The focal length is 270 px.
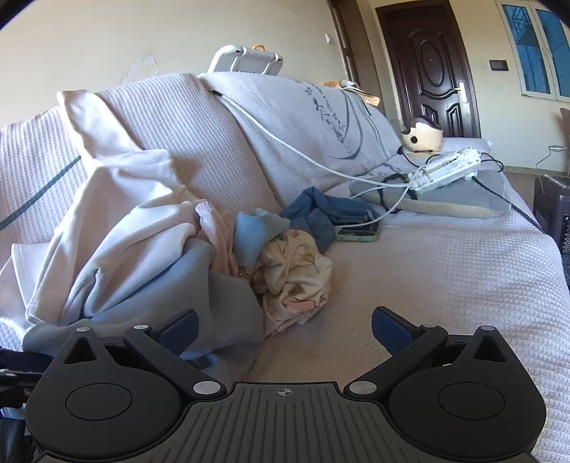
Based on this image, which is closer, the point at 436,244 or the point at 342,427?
the point at 342,427

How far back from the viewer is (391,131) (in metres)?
1.403

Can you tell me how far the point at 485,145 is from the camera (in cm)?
130.8

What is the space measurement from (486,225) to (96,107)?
82.0 centimetres

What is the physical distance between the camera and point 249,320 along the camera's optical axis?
28.2cm

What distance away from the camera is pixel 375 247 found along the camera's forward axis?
43.1cm

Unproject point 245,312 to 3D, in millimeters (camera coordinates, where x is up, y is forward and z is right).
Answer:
(-73, 281, -44)

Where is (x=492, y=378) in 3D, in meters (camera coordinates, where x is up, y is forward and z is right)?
(-0.036, 0.048, 0.055)

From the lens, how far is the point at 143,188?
1.264 ft

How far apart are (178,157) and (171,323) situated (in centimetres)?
45.5

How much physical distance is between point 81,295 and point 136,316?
0.250 ft

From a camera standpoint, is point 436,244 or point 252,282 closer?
point 252,282

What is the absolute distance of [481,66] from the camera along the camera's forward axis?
1.935 m

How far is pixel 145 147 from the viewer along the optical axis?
1.456 ft

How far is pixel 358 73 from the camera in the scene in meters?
2.200

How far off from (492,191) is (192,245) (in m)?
0.563

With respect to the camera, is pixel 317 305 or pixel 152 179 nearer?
pixel 317 305
